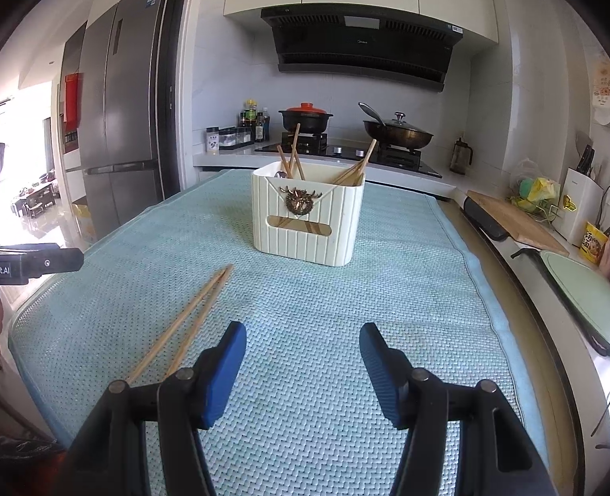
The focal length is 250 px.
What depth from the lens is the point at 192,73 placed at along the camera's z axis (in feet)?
2.354

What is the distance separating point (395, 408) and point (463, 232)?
2.018ft

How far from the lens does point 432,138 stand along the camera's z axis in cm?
113.8

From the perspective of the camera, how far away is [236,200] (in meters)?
0.597

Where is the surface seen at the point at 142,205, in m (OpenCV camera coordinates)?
(-0.806, -0.224, 1.016)

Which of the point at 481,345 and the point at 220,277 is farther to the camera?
the point at 220,277

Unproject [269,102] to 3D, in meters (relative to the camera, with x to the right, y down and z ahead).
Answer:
(-0.206, -0.858, 1.251)

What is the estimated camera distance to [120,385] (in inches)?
2.26

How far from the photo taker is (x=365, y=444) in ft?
0.481

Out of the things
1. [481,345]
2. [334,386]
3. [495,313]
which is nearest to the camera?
[334,386]

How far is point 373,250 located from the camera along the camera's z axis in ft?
1.374

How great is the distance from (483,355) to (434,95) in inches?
53.23

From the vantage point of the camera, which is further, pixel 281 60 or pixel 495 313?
pixel 281 60

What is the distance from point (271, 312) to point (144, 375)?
0.533 feet

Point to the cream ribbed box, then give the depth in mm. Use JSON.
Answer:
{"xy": [308, 220], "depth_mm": 339}

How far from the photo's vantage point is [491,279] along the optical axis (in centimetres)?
36.1

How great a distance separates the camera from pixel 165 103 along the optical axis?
735 mm

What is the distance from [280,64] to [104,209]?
52.79 inches
